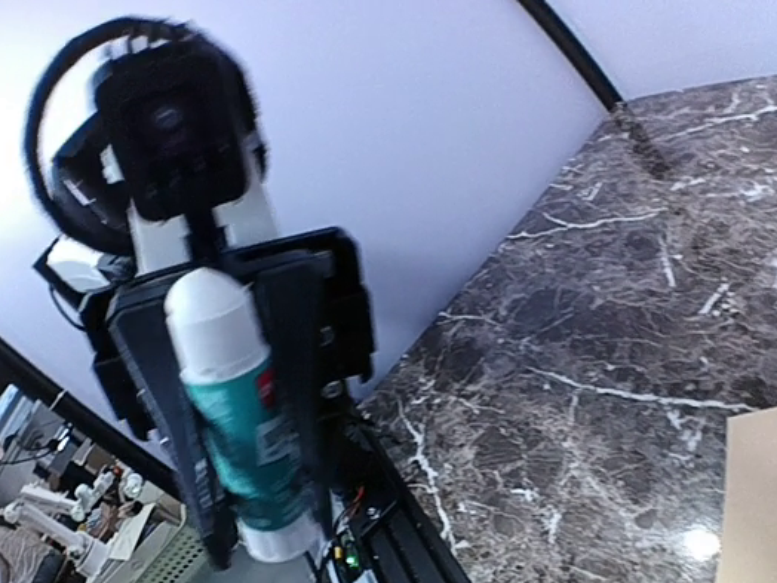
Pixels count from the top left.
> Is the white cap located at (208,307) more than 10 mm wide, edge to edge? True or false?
true
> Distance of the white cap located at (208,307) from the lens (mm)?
I'd estimate 117 mm.
